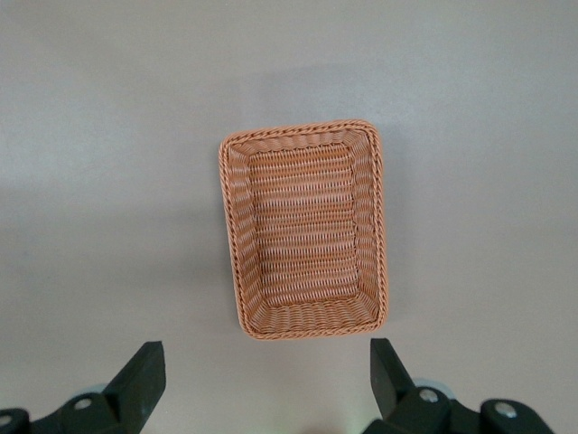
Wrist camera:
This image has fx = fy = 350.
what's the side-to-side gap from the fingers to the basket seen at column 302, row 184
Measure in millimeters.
right by 33 mm
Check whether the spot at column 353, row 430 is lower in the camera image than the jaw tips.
yes
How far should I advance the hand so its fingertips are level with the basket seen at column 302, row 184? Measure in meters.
0.432 m
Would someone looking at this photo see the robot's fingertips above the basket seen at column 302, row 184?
no
